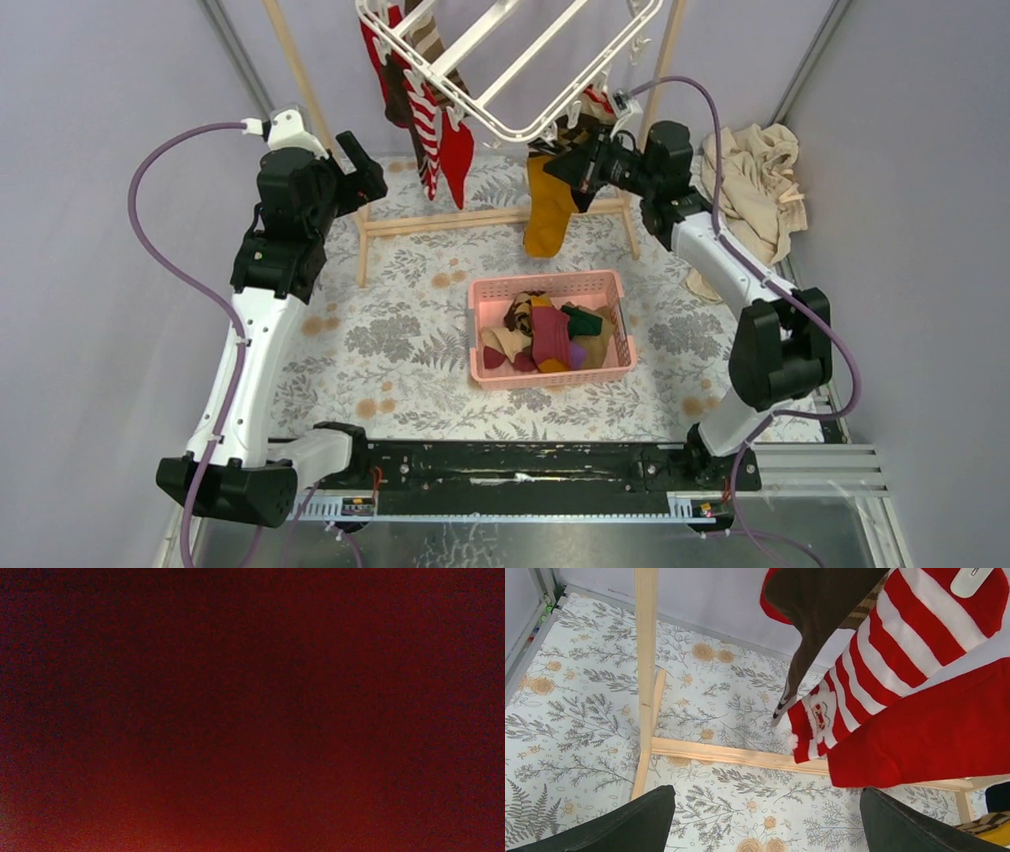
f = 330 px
Q1. How far should you strafe to line up with the plain red sock at (951,731)? Reply in plain English.
A1. The arm's lateral step to align the jaws with the plain red sock at (951,731) is 14 cm to the right.

Q2. How far into the scene is the plain red sock at (951,731), counting from the camera? Reply in plain English.
A2. The range from the camera to the plain red sock at (951,731) is 25 cm.

